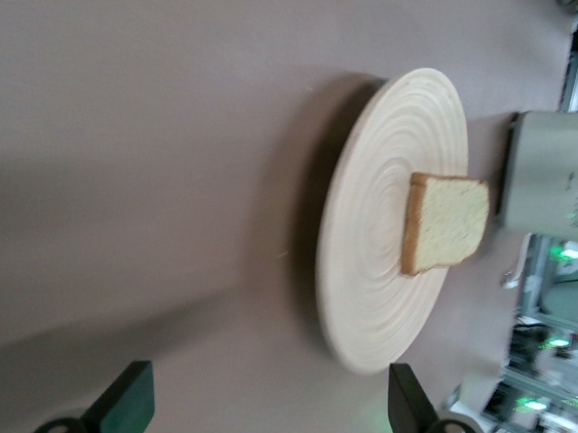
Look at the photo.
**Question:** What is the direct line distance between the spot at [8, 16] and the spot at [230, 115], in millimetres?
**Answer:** 114 mm

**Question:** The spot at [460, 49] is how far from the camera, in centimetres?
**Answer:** 49.8 cm

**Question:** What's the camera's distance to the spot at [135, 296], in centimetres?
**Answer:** 21.2 cm

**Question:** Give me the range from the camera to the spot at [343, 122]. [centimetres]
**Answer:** 33.1 cm

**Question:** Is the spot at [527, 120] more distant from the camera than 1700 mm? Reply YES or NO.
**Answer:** NO

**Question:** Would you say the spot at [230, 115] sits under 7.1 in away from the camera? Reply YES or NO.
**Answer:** NO

